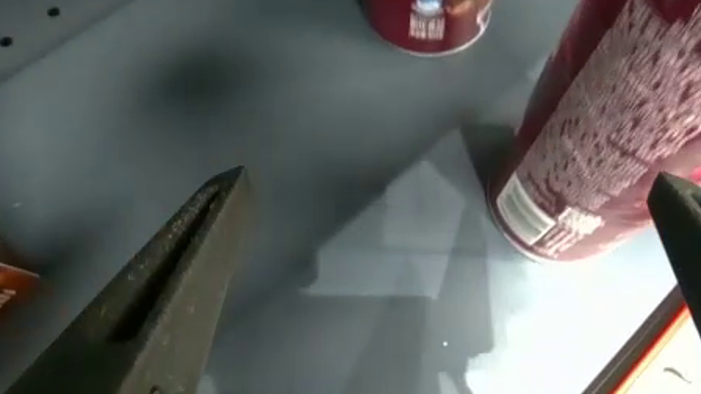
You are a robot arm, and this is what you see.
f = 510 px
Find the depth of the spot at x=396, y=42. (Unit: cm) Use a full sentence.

The spot at x=396, y=42 has a depth from the camera of 25.5 centimetres.

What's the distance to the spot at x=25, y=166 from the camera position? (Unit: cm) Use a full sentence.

Seen from the camera, the spot at x=25, y=166 lies at a depth of 24.6 centimetres.

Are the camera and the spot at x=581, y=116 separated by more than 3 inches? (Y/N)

Y

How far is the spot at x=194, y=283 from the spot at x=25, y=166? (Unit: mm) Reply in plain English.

Straight-line distance, the spot at x=194, y=283 to the spot at x=25, y=166: 191 millimetres.

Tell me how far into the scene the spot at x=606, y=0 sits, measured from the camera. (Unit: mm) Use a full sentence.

In this image, the depth of the spot at x=606, y=0 is roughly 106 millimetres.

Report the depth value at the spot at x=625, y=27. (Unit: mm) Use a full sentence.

The spot at x=625, y=27 lies at roughly 101 millimetres from the camera.

